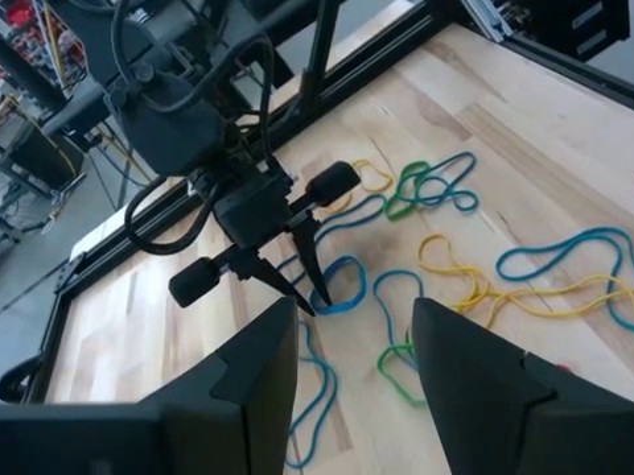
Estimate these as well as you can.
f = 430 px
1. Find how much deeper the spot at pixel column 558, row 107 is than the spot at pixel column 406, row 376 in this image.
0.075 metres
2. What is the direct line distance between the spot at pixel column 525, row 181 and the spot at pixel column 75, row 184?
4.361 metres
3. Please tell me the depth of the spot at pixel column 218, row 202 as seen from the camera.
0.326 metres
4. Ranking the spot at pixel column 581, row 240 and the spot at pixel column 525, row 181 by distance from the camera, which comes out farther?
The spot at pixel column 525, row 181
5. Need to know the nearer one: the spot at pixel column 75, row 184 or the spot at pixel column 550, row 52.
The spot at pixel column 550, row 52
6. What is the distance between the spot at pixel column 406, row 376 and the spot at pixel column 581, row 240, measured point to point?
0.158 metres
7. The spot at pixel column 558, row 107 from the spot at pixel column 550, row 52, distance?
0.084 metres
